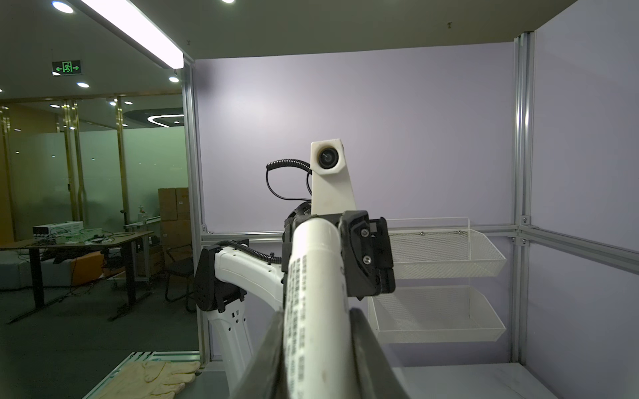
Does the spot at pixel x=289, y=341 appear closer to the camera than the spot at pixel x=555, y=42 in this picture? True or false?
true
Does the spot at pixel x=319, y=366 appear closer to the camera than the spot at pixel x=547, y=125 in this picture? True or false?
true
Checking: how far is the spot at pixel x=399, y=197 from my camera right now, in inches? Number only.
28.7
